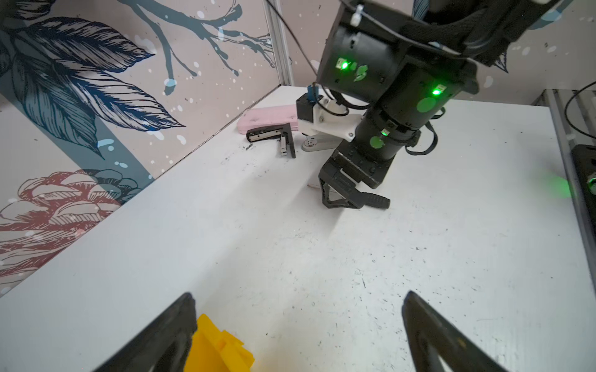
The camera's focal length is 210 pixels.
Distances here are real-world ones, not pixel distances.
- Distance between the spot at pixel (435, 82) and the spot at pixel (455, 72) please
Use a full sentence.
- A string stretched from the spot at pixel (435, 82) to the spot at pixel (455, 72) would measure 1.6 cm.
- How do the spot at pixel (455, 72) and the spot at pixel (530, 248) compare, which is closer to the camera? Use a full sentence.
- The spot at pixel (455, 72) and the spot at pixel (530, 248) differ in depth, and the closer of them is the spot at pixel (455, 72).
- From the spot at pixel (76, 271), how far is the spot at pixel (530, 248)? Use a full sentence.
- In the real scene, the spot at pixel (76, 271) and the spot at pixel (530, 248) are separated by 66.9 cm, point to point.
